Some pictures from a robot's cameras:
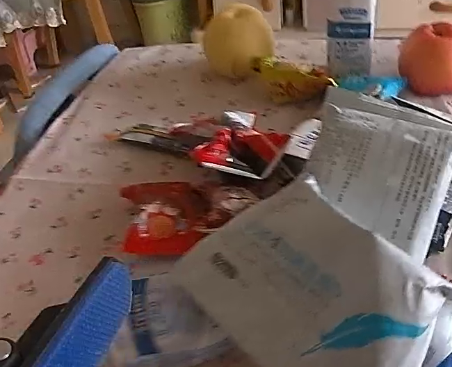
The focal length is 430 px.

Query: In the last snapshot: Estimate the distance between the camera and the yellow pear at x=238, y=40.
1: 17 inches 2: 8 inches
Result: 1
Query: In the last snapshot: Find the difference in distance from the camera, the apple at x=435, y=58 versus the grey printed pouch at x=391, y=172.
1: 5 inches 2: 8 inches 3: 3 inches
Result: 1
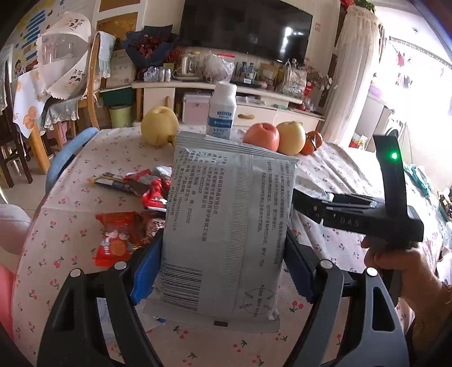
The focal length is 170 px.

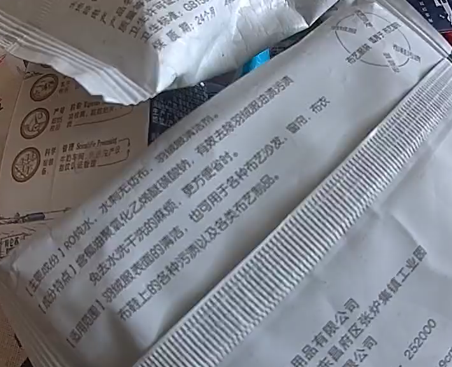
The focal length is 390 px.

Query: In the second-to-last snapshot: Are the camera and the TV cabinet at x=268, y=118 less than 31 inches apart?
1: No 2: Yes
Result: 1
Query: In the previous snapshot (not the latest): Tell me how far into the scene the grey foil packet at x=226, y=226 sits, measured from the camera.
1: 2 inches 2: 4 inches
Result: 2
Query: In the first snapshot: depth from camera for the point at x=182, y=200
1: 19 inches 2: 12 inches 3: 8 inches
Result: 2
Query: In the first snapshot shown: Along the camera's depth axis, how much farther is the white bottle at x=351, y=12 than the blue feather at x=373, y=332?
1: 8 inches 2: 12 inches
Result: 1
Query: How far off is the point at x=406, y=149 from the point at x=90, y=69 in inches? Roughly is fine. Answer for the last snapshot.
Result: 3 inches.
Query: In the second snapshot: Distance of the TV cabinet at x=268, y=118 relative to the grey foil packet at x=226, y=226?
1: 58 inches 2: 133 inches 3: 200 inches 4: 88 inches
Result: 1
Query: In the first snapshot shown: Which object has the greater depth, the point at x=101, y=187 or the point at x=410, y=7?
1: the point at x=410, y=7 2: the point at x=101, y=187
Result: 1
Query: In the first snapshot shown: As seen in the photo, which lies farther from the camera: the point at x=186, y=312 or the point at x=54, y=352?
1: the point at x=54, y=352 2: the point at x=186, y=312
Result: 2
